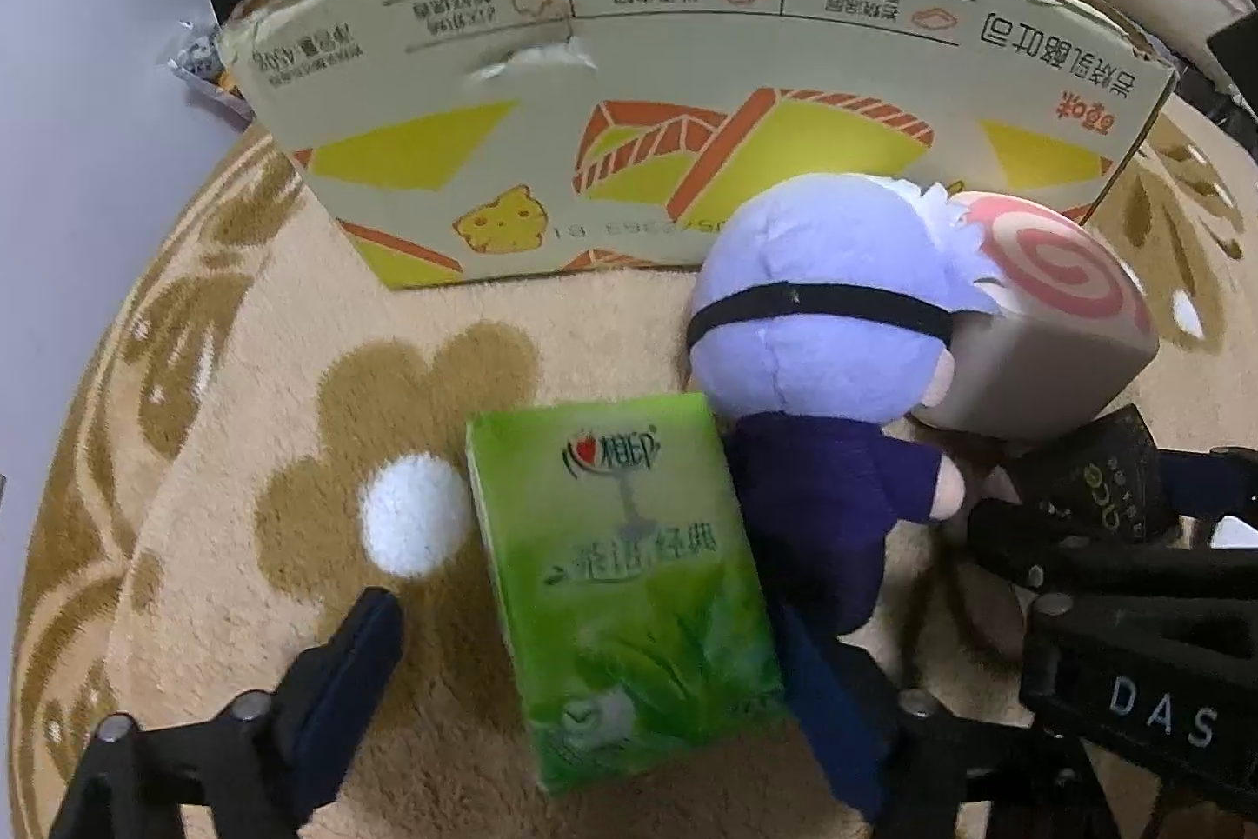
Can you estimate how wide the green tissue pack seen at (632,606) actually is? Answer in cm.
approximately 5cm
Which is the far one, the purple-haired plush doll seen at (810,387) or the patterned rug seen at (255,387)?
the patterned rug
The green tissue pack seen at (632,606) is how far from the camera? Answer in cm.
approximately 9cm
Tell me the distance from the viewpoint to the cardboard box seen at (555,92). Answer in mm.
approximately 98mm
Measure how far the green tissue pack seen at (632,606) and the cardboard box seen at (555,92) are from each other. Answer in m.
approximately 0.11m
